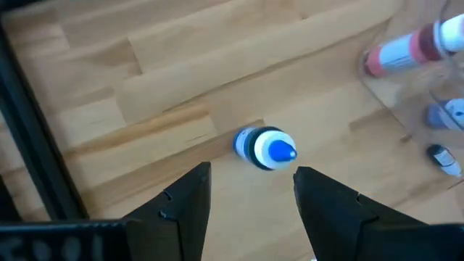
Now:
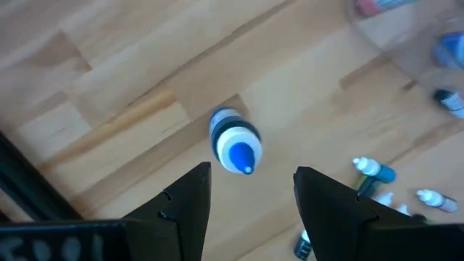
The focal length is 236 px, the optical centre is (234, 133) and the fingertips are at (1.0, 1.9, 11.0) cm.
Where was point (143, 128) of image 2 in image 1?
[172, 134]
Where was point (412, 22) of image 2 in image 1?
[407, 88]
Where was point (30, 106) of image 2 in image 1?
[77, 96]
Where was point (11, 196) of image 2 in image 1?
[32, 176]
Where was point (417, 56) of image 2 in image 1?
[412, 115]
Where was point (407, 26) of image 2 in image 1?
[404, 90]
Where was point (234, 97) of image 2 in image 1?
[259, 121]
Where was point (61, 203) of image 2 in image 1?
[75, 194]
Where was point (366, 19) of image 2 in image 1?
[372, 78]
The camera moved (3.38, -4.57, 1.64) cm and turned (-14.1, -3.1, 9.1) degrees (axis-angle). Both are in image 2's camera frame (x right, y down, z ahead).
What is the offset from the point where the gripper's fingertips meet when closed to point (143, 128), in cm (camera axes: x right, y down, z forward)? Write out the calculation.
Same point in image 1: (172, 134)
Lens distortion: small
Without the rotation = (172, 134) rotated by (14.1, 3.1, -9.1) degrees = (180, 84)
Disparity in y = 84 - 128 = -44 px
Pixels from centre = 84 - 133 = -49 px
Depth = (focal length * move down - pixels from centre * move ahead) / disparity = (236 * (-4.57) - (-49) * 1.64) / (-44) = (-1078.52 - (-80.36)) / (-44) = -998.16 / (-44) = 22.7 cm
Right of the camera = (x - centre x) * depth / focal length = (143 - 234) * 22.7 / 236 = -8.8 cm
Down from the camera = (y - centre y) * depth / focal length = (128 - 133) * 22.7 / 236 = -0.5 cm
From the fingertips = (right, down, depth) - fingertips = (-8.8, -0.5, 22.7) - (1.0, 1.9, 11.0) = (-9.8, -2.4, 11.7) cm
Between the fingers? no
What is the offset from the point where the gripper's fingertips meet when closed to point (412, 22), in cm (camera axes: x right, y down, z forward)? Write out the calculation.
Same point in image 1: (407, 88)
Lens distortion: small
Without the rotation = (407, 88) rotated by (14.1, 3.1, -9.1) degrees = (431, -13)
Disparity in y = -13 - 22 = -35 px
Pixels from centre = -13 - 133 = -146 px
Depth = (focal length * move down - pixels from centre * move ahead) / disparity = (236 * (-4.57) - (-146) * 1.64) / (-35) = (-1078.52 - (-239.44)) / (-35) = -839.08 / (-35) = 24.0 cm
Right of the camera: about 18.4 cm
Down from the camera: about -11.4 cm
From the fingertips = (right, down, depth) - fingertips = (18.4, -11.4, 24.0) - (1.0, 1.9, 11.0) = (17.4, -13.3, 13.0) cm
Between the fingers? no
